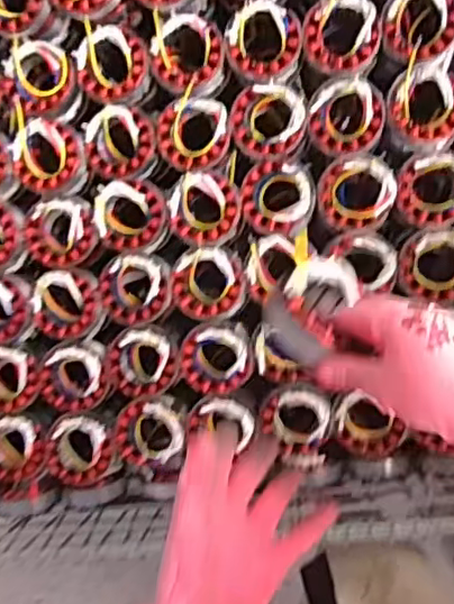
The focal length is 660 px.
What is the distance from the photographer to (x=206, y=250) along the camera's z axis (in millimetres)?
764

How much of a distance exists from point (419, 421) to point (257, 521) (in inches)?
5.50

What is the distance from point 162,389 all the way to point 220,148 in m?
0.298

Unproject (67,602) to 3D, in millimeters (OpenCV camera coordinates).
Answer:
(-316, 596, 1314)

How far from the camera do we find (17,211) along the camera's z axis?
814 mm

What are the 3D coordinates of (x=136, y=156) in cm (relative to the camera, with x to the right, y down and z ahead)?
(-10.8, -17.3, 77.6)

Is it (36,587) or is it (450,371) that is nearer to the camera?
(450,371)

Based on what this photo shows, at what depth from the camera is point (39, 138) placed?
787 millimetres

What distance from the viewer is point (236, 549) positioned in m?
0.414

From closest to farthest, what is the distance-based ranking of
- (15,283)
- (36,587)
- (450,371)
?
1. (450,371)
2. (15,283)
3. (36,587)

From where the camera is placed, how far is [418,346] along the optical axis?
409mm

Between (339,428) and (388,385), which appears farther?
(339,428)

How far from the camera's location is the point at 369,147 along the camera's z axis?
0.765 m

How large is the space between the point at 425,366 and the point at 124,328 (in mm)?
468

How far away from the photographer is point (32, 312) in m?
0.806

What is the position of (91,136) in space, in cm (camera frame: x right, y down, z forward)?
(-16.3, -19.9, 78.0)

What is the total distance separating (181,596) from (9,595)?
3.594ft

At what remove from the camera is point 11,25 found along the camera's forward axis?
29.06 inches

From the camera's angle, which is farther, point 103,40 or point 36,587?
point 36,587

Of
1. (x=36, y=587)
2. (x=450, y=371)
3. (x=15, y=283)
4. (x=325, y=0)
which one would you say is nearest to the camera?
(x=450, y=371)

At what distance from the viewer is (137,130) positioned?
771 mm

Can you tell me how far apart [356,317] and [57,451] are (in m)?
0.510

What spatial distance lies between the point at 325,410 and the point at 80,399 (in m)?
0.301
